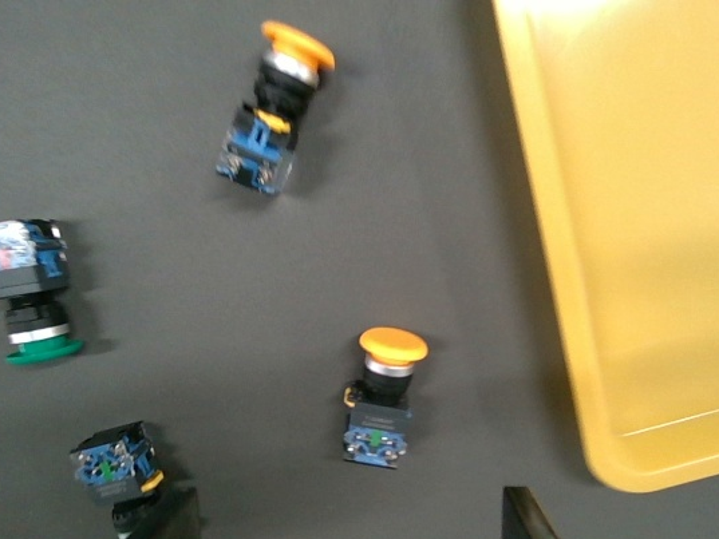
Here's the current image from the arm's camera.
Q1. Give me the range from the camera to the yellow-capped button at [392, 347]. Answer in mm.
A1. 289 millimeters.

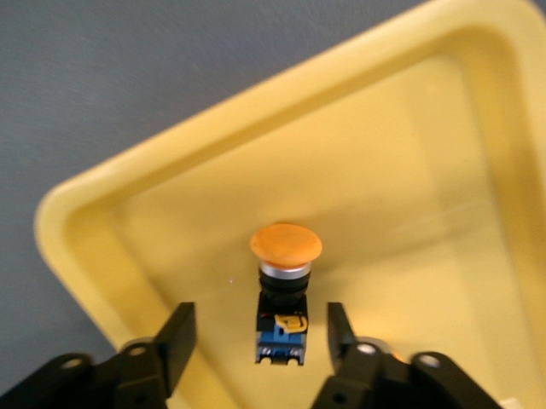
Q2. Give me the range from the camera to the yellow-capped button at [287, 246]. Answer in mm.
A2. 172 millimeters.

